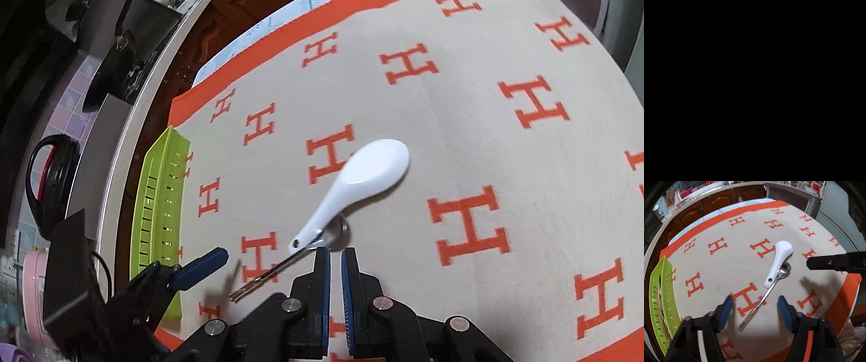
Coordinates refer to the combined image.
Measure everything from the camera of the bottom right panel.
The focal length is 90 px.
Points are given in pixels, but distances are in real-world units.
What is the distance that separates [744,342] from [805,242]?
26.5cm

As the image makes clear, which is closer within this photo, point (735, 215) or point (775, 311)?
point (775, 311)

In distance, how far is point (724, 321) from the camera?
3.18 inches

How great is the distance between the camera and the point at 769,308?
0.423 ft

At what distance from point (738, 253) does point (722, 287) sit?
7.8cm

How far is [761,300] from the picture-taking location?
0.442 feet

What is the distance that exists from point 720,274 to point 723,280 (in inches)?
0.58

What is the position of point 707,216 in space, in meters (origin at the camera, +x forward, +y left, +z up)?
(0.300, 0.235, 0.291)

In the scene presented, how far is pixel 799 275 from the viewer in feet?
0.492

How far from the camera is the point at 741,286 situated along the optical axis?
0.481 feet

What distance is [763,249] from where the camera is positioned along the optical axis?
0.178 m

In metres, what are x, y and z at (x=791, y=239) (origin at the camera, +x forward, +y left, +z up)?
(0.192, -0.094, 0.093)

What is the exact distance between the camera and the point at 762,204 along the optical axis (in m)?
0.305

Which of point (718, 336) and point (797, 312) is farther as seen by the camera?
point (718, 336)

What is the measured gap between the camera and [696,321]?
0.063m

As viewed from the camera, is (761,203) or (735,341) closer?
(735,341)

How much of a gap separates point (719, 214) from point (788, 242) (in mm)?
334
